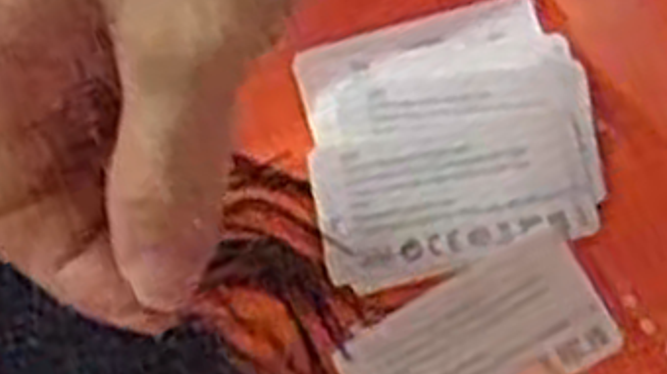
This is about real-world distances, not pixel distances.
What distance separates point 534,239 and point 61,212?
5.48 inches

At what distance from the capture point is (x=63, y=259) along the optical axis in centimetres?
29.3

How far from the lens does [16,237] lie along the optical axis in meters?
0.291

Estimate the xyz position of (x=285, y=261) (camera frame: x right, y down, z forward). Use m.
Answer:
(-0.012, 0.019, 0.389)

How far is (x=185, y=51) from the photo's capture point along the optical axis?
0.268 metres

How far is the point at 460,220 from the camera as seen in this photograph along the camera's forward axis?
0.386 m

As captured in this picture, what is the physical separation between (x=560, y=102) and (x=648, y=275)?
0.049 m

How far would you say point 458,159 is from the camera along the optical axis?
1.265 ft

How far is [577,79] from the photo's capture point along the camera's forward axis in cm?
38.9

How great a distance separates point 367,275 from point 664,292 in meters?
0.075

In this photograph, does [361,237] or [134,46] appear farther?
[361,237]

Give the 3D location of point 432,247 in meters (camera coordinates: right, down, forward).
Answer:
(0.025, 0.015, 0.386)

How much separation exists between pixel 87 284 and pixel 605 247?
0.482 feet

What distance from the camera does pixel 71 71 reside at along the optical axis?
280 mm

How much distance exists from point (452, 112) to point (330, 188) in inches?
1.43

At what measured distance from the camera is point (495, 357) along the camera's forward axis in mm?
382

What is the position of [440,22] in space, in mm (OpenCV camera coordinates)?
(28, -43, 400)

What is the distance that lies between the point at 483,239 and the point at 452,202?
12 millimetres

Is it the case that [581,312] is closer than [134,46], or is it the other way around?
[134,46]

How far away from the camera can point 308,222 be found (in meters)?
0.391

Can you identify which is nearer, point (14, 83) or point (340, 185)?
point (14, 83)
